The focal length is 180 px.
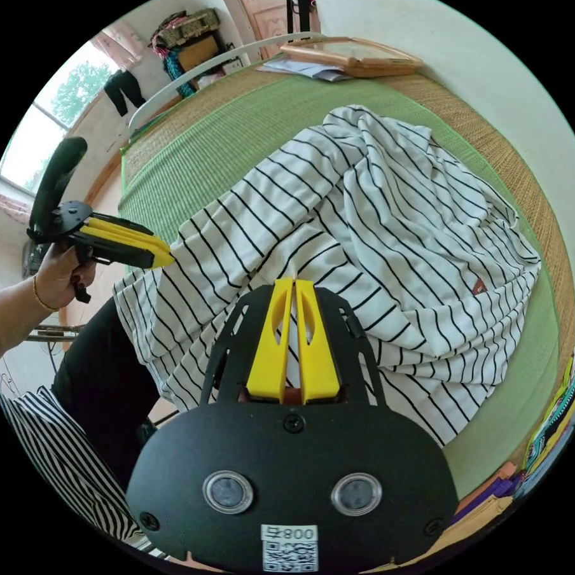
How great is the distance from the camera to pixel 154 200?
0.28 meters

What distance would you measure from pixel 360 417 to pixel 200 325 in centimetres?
21.4

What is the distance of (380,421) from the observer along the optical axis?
0.04m

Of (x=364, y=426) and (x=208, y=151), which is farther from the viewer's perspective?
(x=208, y=151)

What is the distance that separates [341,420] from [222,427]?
3.7 centimetres

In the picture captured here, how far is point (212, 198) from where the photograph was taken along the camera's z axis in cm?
24.3

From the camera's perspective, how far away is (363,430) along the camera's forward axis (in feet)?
0.13

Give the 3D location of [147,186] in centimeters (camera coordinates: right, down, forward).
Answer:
(-31.5, -22.4, 29.1)

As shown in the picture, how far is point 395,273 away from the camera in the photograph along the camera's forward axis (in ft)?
0.56

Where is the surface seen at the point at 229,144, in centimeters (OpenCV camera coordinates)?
(-11.0, -26.5, 26.1)

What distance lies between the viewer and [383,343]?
0.17 metres

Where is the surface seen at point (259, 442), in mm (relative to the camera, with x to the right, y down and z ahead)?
(-9, 44, 40)

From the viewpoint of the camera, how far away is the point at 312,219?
202 mm

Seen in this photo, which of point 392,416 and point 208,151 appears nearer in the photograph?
point 392,416

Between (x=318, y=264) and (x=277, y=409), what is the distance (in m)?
0.16

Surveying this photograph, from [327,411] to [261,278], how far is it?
0.565 ft

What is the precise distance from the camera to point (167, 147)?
12.14 inches

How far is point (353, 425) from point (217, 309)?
0.655 feet

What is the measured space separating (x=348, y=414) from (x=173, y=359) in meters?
0.25

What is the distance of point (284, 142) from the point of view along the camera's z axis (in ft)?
0.77
